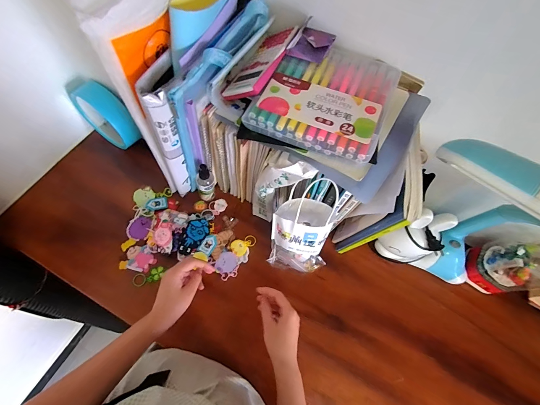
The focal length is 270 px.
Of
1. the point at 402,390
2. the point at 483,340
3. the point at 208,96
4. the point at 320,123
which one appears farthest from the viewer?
the point at 483,340

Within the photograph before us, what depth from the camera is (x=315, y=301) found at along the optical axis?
57.2cm

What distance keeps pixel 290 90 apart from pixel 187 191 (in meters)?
0.362

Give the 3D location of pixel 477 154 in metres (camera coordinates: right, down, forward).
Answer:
(0.233, -0.054, 0.300)

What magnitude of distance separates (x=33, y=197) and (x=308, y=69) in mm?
692

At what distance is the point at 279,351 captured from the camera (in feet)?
1.384

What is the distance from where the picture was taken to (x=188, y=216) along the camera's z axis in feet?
2.020

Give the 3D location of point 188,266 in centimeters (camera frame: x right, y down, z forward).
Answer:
(-13.6, 10.6, 44.8)

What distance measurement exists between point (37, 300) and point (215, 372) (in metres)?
0.521

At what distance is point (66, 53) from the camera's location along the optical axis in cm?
57.6

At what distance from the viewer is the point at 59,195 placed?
26.57 inches

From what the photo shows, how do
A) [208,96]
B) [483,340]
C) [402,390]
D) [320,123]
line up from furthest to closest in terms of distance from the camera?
[483,340]
[402,390]
[208,96]
[320,123]

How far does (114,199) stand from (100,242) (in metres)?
0.121

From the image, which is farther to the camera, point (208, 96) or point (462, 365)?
point (462, 365)

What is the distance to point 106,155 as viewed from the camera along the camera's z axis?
0.722m

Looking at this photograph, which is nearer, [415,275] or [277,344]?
[277,344]

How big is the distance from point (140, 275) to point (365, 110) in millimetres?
539

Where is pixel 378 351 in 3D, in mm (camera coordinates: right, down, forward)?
(222, 307, 547)

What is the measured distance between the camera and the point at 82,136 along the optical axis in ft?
2.247

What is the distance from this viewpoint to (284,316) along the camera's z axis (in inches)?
17.42

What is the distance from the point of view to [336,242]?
633 mm

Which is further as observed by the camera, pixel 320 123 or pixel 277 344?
pixel 277 344

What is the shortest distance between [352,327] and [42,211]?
0.769m
